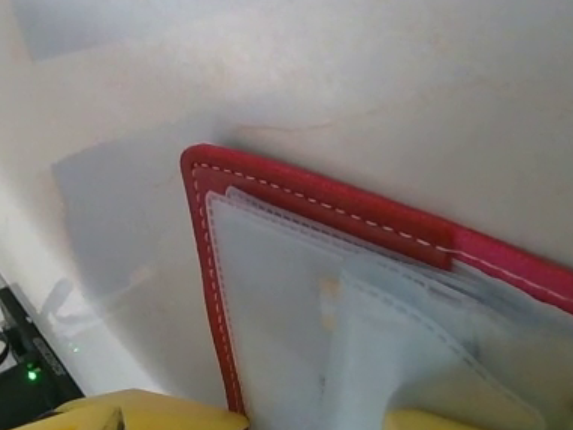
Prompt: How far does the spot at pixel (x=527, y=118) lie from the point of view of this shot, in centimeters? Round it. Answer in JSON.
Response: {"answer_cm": 6}

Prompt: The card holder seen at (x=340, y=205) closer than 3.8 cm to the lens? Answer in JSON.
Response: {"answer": false}

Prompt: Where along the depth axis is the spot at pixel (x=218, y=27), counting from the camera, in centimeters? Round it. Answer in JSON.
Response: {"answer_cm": 10}

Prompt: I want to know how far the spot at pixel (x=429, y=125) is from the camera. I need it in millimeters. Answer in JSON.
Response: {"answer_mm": 75}

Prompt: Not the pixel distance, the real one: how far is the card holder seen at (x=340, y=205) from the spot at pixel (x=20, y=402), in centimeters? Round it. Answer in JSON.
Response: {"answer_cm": 36}

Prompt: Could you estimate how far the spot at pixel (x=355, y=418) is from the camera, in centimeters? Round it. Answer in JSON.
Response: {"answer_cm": 10}

